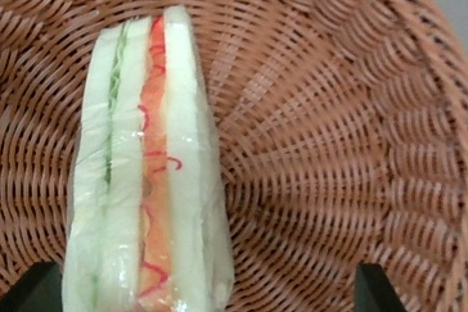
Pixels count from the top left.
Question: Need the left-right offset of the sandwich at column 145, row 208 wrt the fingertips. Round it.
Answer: Left by 1 inch.

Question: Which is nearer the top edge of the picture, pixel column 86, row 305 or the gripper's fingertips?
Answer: The gripper's fingertips are closer to the top edge than pixel column 86, row 305.

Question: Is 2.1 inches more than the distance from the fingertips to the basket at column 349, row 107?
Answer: No.

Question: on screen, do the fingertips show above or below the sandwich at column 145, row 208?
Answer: The fingertips appear below the sandwich at column 145, row 208 in the shot.

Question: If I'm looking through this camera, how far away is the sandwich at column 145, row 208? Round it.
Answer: 7 inches.

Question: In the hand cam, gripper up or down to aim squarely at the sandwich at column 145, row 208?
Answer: Up.

